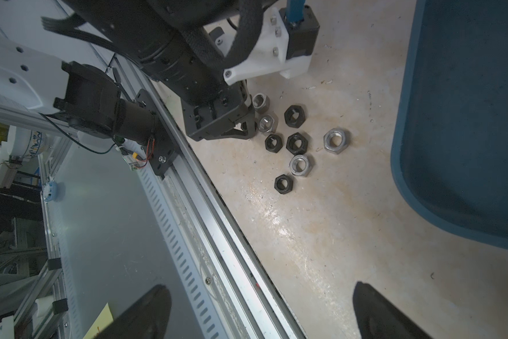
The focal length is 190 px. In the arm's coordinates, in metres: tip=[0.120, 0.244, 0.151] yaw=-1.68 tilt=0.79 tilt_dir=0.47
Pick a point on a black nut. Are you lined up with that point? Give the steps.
Black nut: at (294, 121)
Going straight down, the gripper lands at: (325, 247)
Offset right in the image: about -0.028 m
Offset up in the image: about 0.140 m
Image right, in the arm's axes = (cos(yaw), sin(yaw)) = (cos(-1.68), sin(-1.68)) = (-0.109, -0.994)
Image up, in the arm's axes = (-sin(yaw), cos(yaw)) = (0.994, -0.109)
Move = offset right * image right + offset up * image up = -0.028 * (-0.109, -0.994) + 0.140 * (0.994, -0.109) = (0.142, 0.013) m
Target = tip + move = (0.120, 0.244) + (0.142, 0.013) = (0.262, 0.257) m
Length of the move = sqrt(0.142^2 + 0.013^2) = 0.143 m
Lined up (within 0.02 m)? 0.143 >= 0.02, so no
